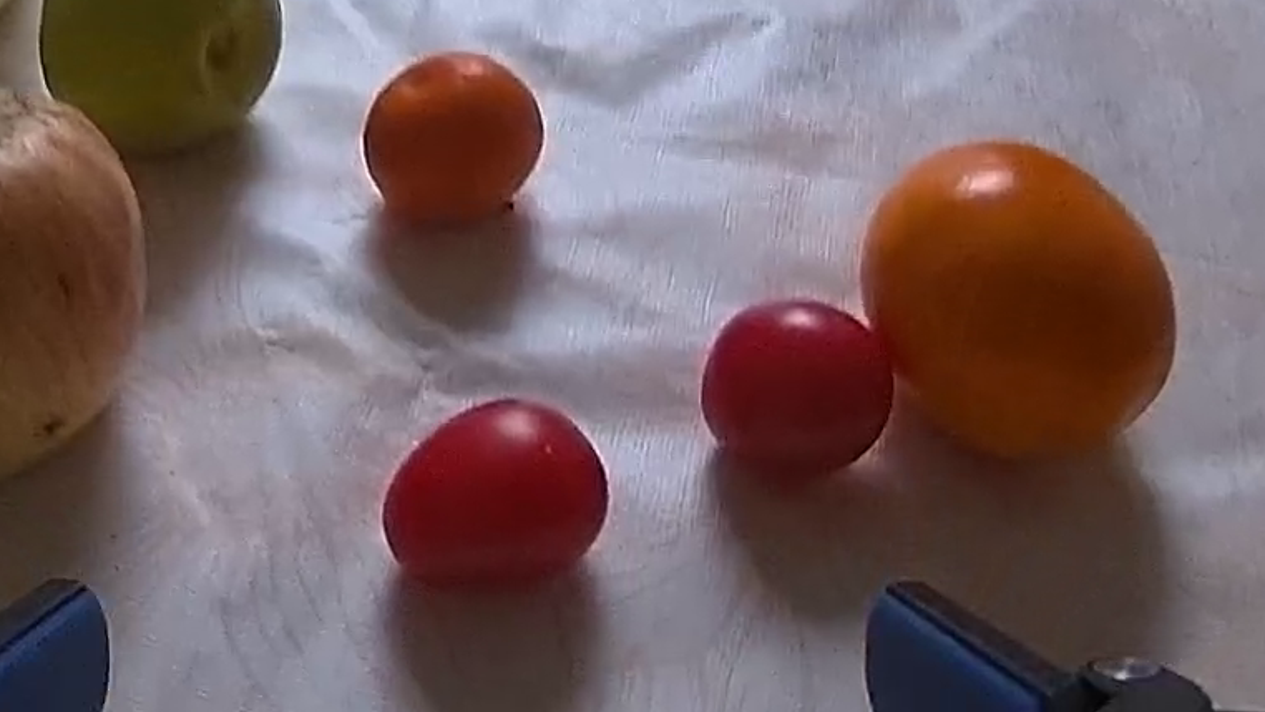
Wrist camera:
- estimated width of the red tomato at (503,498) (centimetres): 3.4
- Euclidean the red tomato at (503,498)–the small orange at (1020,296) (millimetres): 92
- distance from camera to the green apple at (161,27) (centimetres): 24.9
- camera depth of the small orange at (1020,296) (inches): 7.6
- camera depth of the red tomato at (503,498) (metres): 0.188
